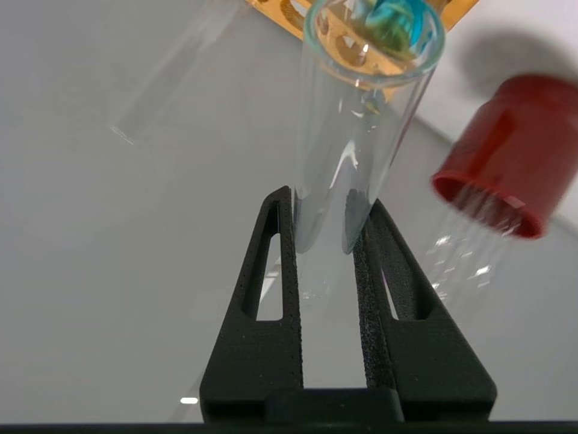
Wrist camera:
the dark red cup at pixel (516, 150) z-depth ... 9.5 inches
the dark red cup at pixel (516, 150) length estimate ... 4.4 inches
